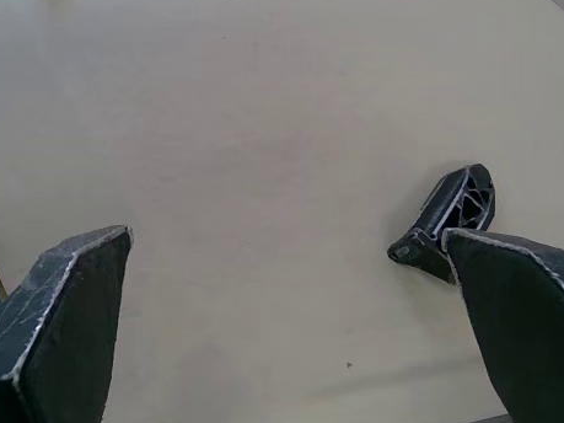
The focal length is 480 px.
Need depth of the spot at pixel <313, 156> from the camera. approx. 211 millimeters
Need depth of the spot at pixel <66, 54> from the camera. approx. 205 millimeters
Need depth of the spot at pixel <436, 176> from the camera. approx. 220 millimeters
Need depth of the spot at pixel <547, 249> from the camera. approx. 79 millimeters
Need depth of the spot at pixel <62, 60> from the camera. approx. 203 millimeters
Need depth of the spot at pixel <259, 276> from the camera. approx. 175 millimeters
